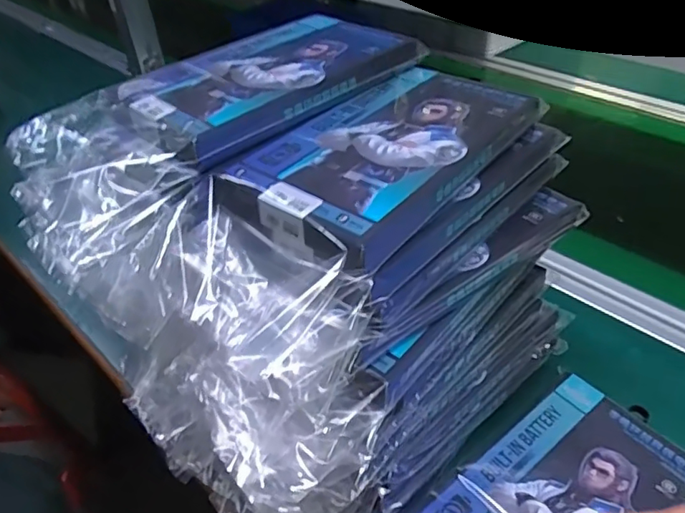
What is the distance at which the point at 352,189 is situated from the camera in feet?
0.838

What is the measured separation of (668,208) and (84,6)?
1.701 metres

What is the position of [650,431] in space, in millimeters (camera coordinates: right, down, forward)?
(189, 108, 343)

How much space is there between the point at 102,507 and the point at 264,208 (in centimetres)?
100.9

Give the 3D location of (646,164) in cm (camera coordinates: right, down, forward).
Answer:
(34.8, -10.6, 64.0)

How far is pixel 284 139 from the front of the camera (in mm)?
295

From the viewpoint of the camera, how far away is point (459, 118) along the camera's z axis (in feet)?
0.994

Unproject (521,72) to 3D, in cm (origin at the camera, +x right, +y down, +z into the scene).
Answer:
(25.7, -26.5, 80.5)

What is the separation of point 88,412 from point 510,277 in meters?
0.918

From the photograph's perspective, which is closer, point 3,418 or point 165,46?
point 165,46

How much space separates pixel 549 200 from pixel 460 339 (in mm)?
101

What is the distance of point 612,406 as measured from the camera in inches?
14.12

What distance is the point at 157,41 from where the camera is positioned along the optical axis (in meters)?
0.812

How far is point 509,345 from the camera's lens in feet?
1.148

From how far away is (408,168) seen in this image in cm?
26.7

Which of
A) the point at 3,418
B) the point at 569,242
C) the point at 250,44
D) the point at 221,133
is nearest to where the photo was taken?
the point at 221,133

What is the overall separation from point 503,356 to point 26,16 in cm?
109.3

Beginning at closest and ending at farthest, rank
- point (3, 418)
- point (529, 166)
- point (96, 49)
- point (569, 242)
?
point (529, 166) → point (569, 242) → point (3, 418) → point (96, 49)

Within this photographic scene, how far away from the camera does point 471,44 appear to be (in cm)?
81.8

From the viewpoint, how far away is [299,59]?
0.333 m

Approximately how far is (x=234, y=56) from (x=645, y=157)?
50.9 cm

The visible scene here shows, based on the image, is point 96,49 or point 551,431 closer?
point 551,431

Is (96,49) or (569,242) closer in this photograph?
(569,242)
